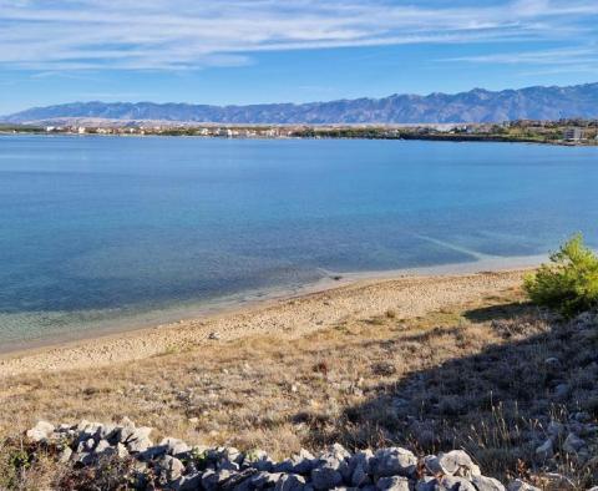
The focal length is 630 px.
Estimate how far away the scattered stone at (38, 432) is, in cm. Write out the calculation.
Endpoints: (26, 431), (54, 431)
Physical size ≈ 40.4 cm
Apparent size = 54 - 26 = 28 px
Distance = focal length · physical size / apparent size = 630 · 40.4 / 28 = 909.0 cm
